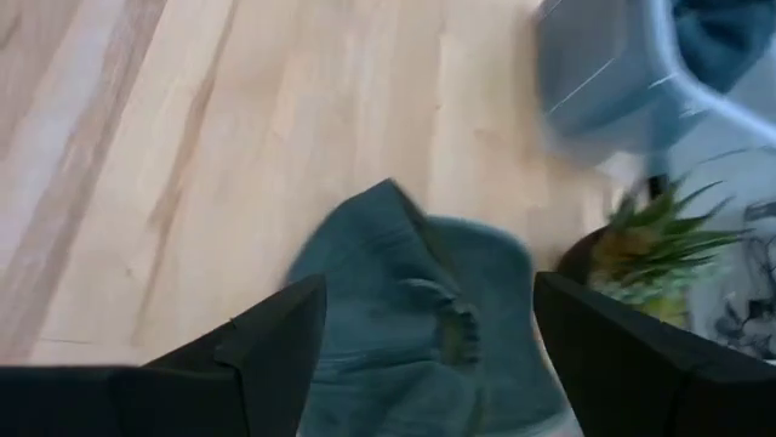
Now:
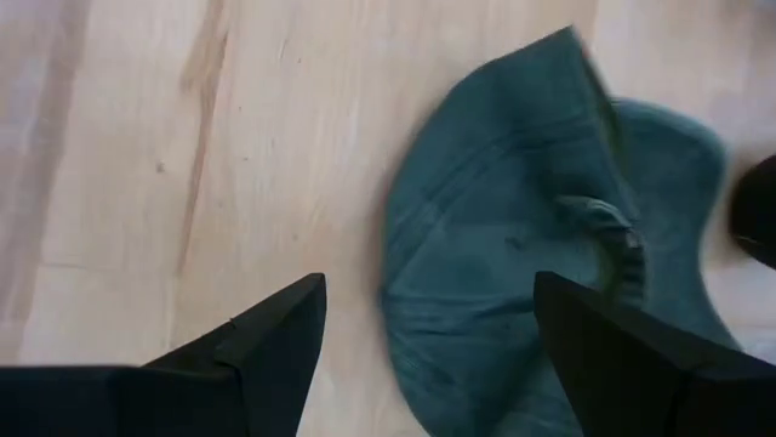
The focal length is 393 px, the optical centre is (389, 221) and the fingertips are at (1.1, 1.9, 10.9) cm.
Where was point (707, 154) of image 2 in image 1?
[513, 246]
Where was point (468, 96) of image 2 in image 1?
[337, 219]
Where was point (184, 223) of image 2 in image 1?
[142, 308]
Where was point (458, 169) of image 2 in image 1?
[338, 264]
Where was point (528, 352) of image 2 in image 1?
[394, 397]
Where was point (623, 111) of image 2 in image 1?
[437, 223]
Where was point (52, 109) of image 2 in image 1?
[65, 239]
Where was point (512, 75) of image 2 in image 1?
[360, 206]
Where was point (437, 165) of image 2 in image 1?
[319, 263]
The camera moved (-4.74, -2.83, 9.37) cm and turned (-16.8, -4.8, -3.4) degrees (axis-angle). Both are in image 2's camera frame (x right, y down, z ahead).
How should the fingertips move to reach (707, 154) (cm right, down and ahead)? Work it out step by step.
Match in image 1: (513, 246)
Lens distortion: small
Without the rotation = (513, 246) rotated by (16.8, 4.8, 3.4) degrees = (555, 137)
Disparity in x = 555 − 707 = -152 px
Pixels from centre = 555 − 389 = 166 px
Depth = (focal length × move right − pixels from centre × move ahead) / disparity = (393 × (-4.74) − 166 × 9.37) / (-152) = (-1862.82 − 1555.42) / (-152) = -3418.24 / (-152) = 22.5 cm
Right of the camera ≈ 18.5 cm
Down from the camera ≈ -3.9 cm
Offset = (right, down, depth) − fingertips = (18.5, -3.9, 22.5) − (1.1, 1.9, 10.9) = (17.4, -5.8, 11.6) cm
Between the fingers? no
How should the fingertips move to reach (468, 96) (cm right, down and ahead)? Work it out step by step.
Match in image 1: (337, 219)
Lens distortion: small
Without the rotation = (337, 219) rotated by (16.8, 4.8, 3.4) degrees = (373, 98)
Disparity in x = 373 − 468 = -95 px
Pixels from centre = 373 − 389 = -16 px
Depth = (focal length × move right − pixels from centre × move ahead) / disparity = (393 × (-4.74) − (-16) × 9.37) / (-95) = (-1862.82 − (-149.92)) / (-95) = -1712.9 / (-95) = 18.0 cm
Right of the camera = (x − centre x) × depth / focal length = (468 − 389) × 18.0 / 393 = 3.6 cm
Down from the camera = (y − centre y) × depth / focal length = (96 − 221) × 18.0 / 393 = -5.7 cm
Offset = (right, down, depth) − fingertips = (3.6, -5.7, 18.0) − (1.1, 1.9, 10.9) = (2.5, -7.6, 7.1) cm
Between the fingers? no
